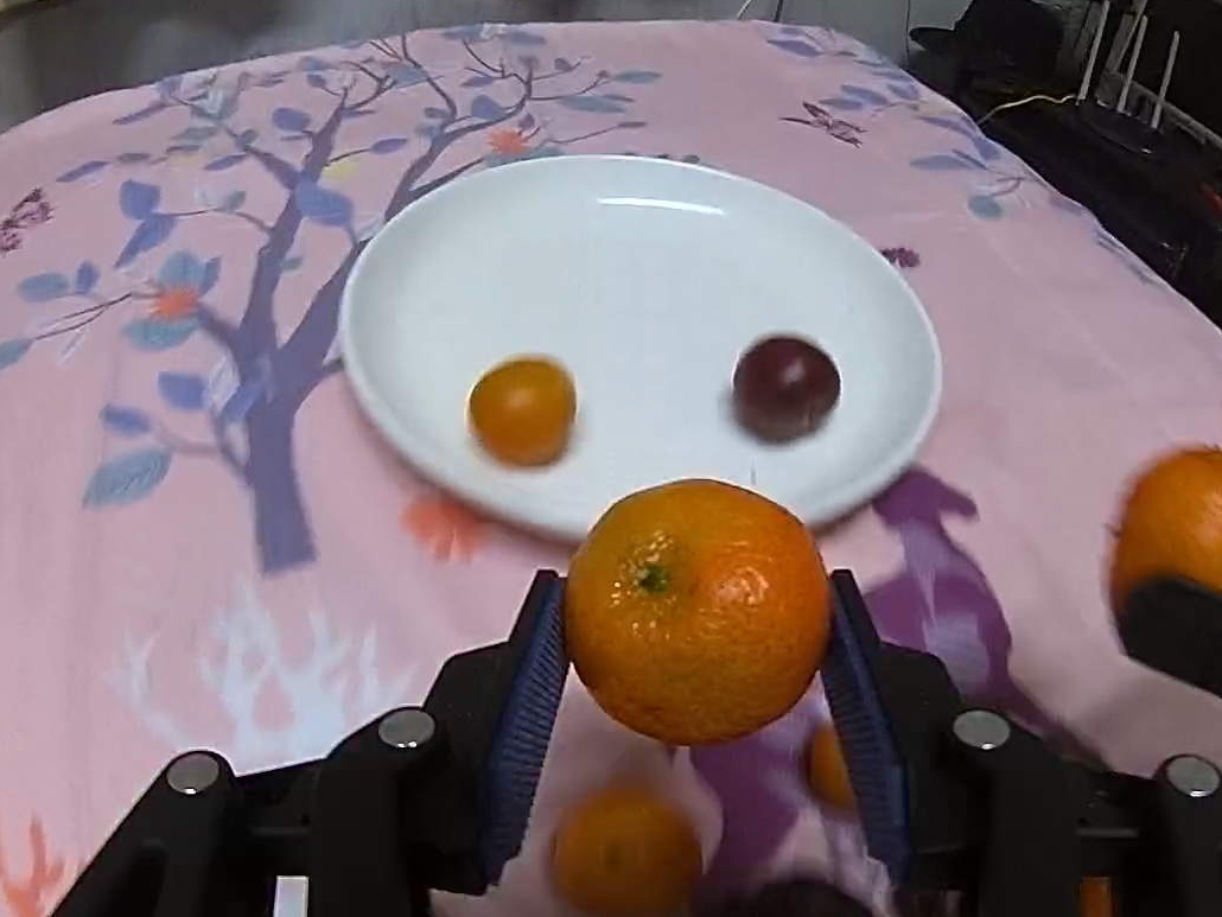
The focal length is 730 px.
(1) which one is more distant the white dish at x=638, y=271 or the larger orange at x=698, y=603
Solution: white dish
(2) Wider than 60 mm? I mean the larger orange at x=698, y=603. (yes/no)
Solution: No
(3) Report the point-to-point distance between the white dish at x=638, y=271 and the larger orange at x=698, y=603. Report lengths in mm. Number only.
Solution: 278
